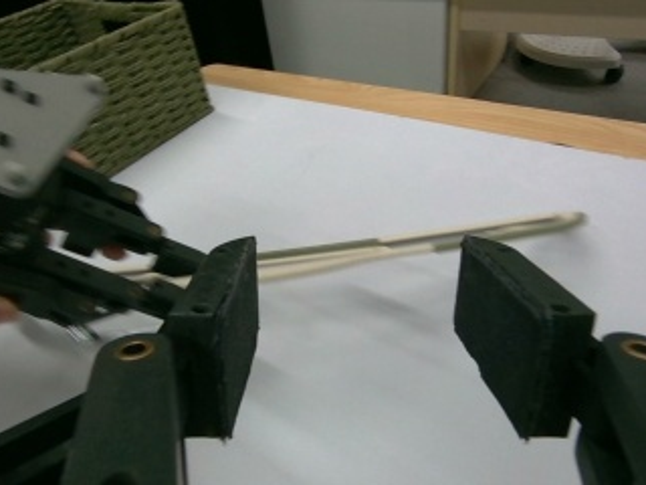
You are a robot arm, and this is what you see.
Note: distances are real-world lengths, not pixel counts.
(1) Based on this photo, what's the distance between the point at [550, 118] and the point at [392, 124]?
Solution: It's about 15.8 centimetres.
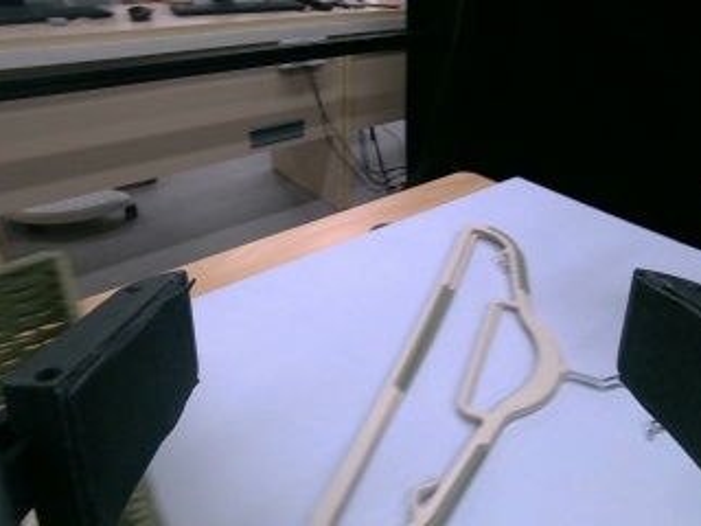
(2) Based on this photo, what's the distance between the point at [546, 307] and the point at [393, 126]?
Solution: It's about 164.8 centimetres.
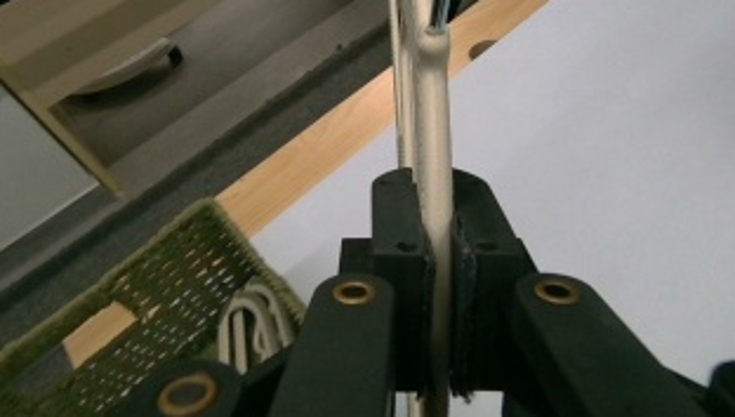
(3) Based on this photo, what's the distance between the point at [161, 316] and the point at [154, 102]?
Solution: It's about 153.4 centimetres.
